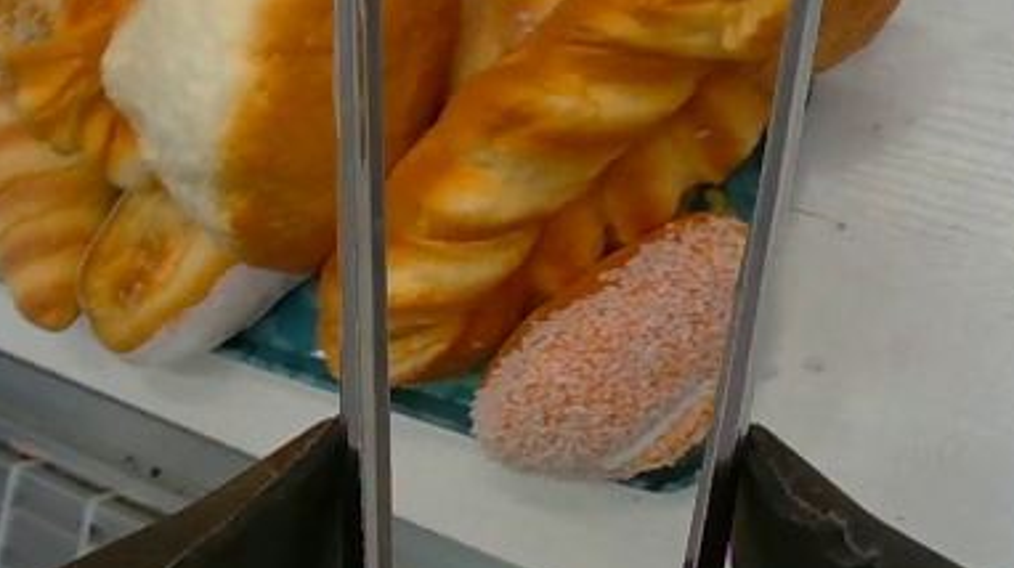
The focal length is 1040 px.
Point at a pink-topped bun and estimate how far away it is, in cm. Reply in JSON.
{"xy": [601, 388], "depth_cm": 31.5}
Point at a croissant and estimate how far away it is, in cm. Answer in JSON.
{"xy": [35, 203], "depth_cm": 42.1}
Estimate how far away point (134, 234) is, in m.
0.397
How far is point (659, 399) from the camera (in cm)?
31.8
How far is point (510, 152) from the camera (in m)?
0.283
